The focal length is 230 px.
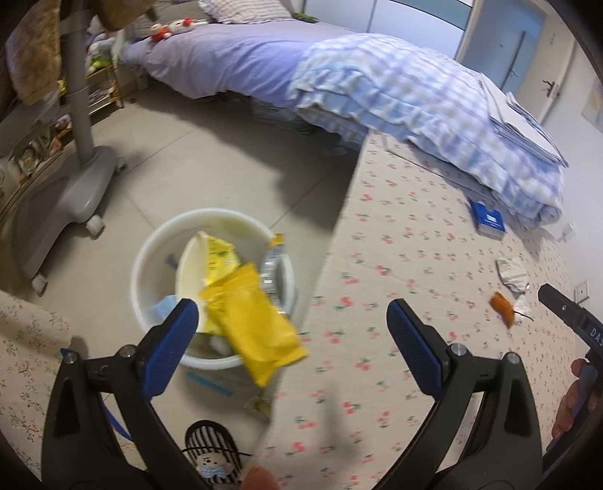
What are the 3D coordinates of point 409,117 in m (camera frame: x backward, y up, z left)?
(-0.358, 0.229, -0.224)

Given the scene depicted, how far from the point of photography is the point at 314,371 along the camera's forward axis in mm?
189

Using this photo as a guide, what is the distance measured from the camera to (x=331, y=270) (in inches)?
9.74

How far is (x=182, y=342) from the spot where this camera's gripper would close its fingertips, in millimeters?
66

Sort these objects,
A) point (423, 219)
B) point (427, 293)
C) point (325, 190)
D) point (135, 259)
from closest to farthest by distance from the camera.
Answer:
point (427, 293) < point (423, 219) < point (135, 259) < point (325, 190)

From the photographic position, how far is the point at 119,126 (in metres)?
0.879

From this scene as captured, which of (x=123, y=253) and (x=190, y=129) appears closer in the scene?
(x=123, y=253)

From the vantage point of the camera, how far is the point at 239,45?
21.60 inches

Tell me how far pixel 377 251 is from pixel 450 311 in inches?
5.10

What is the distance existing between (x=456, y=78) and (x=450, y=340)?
0.521 metres

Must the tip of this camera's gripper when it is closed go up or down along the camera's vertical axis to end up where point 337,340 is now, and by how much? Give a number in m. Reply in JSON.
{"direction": "down", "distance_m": 0.066}

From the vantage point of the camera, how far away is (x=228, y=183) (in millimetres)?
712

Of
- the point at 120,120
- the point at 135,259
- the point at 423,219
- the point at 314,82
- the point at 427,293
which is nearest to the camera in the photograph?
the point at 427,293

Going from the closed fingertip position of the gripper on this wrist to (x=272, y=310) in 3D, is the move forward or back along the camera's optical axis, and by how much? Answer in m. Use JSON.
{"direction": "forward", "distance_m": 0.082}

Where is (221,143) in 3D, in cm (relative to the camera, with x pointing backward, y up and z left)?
(-82.1, 36.5, 27.5)

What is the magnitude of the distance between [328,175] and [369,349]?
2.206ft

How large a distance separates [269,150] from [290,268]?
0.676m

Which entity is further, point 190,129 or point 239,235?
point 190,129

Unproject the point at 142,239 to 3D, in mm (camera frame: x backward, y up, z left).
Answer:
(-568, -7, 431)

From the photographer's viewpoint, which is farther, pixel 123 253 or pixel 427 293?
pixel 123 253

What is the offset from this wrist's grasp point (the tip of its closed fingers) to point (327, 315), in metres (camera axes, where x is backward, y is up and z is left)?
(-0.090, -0.043, -0.035)

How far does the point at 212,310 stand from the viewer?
0.732 ft

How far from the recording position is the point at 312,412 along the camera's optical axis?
166 millimetres

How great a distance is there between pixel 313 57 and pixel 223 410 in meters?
0.827

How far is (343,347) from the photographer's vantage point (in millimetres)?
204

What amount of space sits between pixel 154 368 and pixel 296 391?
15.8 centimetres

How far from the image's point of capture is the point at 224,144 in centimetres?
82.0
